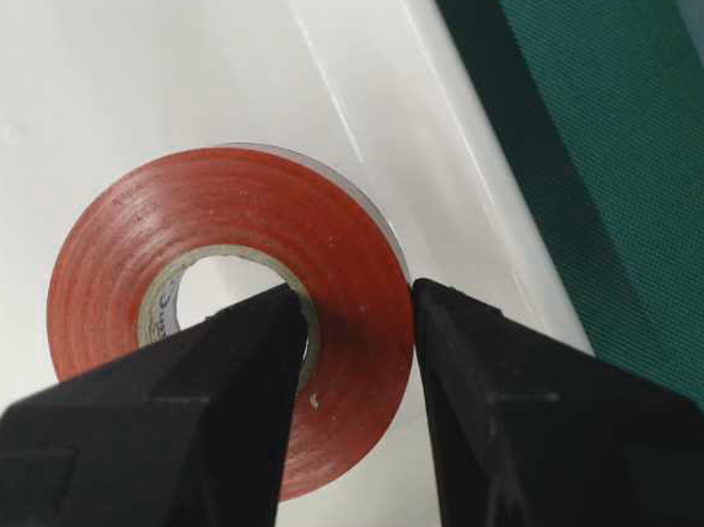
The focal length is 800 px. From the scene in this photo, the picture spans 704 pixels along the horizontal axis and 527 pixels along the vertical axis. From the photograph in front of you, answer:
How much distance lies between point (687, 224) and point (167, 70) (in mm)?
165

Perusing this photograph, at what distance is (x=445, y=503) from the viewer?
0.077 meters

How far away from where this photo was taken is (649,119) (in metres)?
0.249

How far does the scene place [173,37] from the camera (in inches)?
9.11

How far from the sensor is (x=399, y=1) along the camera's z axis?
20.4 centimetres

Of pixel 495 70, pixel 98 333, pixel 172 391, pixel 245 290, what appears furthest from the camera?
pixel 495 70

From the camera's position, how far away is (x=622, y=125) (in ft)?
0.812

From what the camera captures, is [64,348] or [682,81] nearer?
[64,348]

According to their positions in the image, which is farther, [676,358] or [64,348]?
[676,358]

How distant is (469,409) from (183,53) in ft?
0.591

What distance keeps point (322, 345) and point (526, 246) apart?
0.331ft

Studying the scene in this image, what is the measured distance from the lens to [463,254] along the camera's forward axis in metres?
0.220

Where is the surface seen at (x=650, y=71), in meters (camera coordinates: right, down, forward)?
(0.093, -0.060, 0.250)

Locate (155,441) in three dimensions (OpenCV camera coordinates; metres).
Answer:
(-0.016, 0.015, 0.065)

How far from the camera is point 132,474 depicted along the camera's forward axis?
61mm

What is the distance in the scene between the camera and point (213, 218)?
12.4 centimetres

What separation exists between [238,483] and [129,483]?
2.2cm

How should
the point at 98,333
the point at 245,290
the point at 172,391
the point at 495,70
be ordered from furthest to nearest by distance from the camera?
the point at 495,70, the point at 245,290, the point at 98,333, the point at 172,391

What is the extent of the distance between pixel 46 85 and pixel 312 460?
15.3 centimetres

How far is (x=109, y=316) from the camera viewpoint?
12.8cm

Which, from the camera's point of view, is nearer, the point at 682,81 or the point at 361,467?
the point at 361,467

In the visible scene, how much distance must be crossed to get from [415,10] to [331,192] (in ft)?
0.318

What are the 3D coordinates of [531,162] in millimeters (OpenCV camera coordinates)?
(55, -31, 243)
